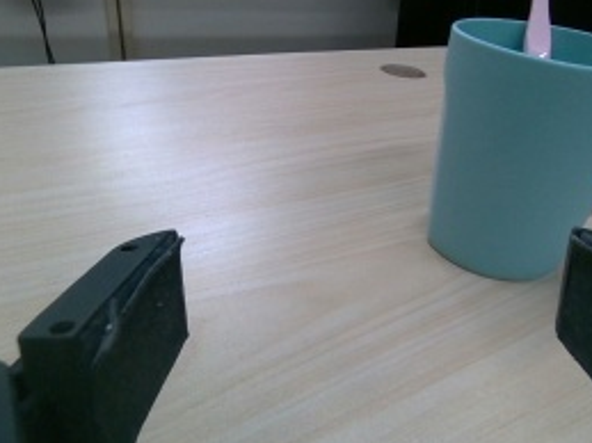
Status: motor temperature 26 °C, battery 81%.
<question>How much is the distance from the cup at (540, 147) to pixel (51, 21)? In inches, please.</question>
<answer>Approximately 53.9 inches.</answer>
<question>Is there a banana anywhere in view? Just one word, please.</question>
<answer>No</answer>
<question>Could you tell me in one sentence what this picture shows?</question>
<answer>A teal cup with a pale pink item sticking out of it stands on a light wood-grain table, with dark gripper fingers at the left and right edges.</answer>
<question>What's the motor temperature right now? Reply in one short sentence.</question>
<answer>The motor temperature is 26 °C.</answer>
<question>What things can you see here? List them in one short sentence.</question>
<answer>I can see a teal cup, a pink item inside it, a light wooden tabletop with a round spot near the back, and two dark gripper fingers.</answer>
